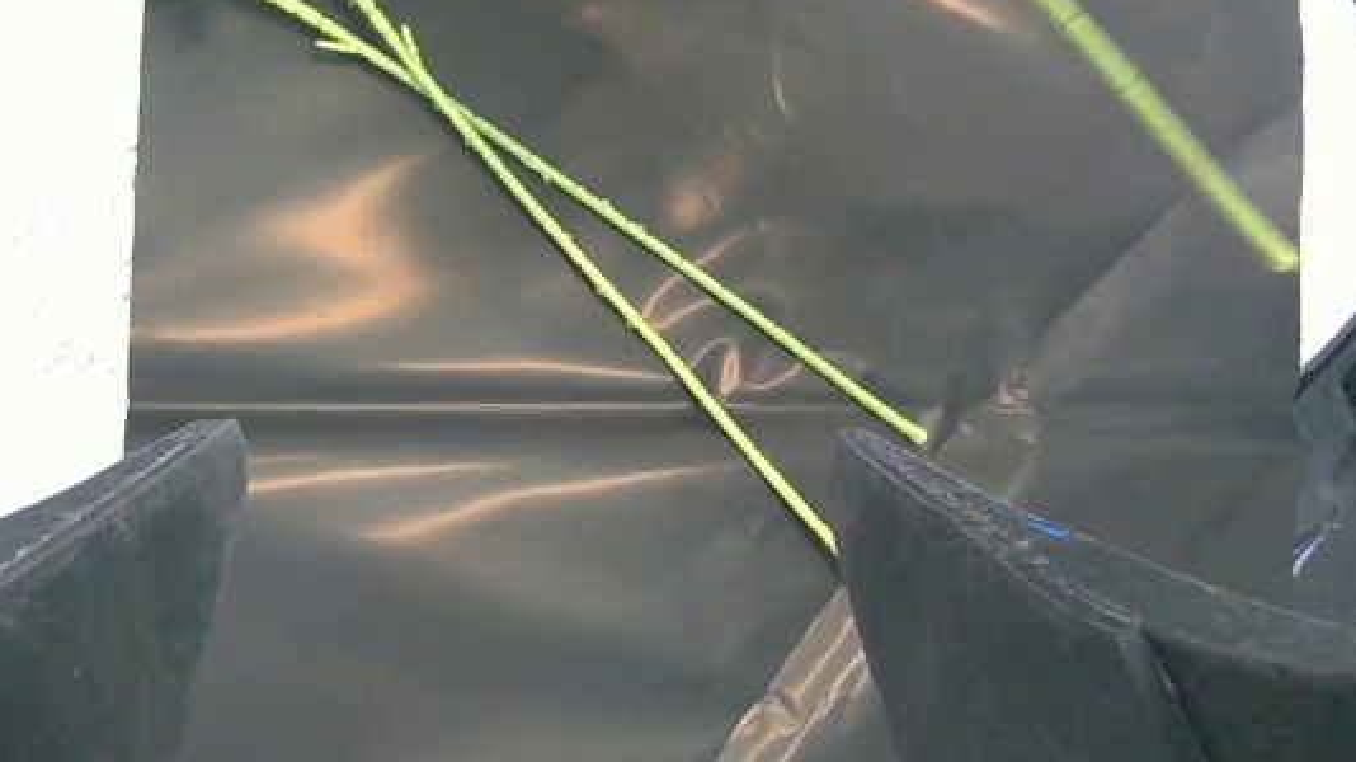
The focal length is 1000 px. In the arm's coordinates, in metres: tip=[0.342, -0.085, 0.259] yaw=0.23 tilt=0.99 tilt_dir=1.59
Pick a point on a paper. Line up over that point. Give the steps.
Paper: pixel (511, 674)
Going straight down, the gripper lands at: (353, 424)
Offset right in the image ≈ 0.062 m
Offset up in the image ≈ -0.098 m
Image right, in the arm's axes = (cos(yaw), sin(yaw)) = (cos(0.23), sin(0.23)) = (0.974, 0.228)
Image up, in the arm's axes = (-sin(yaw), cos(yaw)) = (-0.228, 0.974)
Move = offset right × image right + offset up × image up = 0.062 × (0.974, 0.228) + (-0.098) × (-0.228, 0.974) = (0.083, -0.081) m
New position = tip + move = (0.342, -0.085) + (0.083, -0.081) = (0.425, -0.166) m
Length of the move = √(0.083² + (-0.081)²) = 0.116 m
Lined up before moving (within 0.02 m)? 0.116 ≥ 0.02, so no
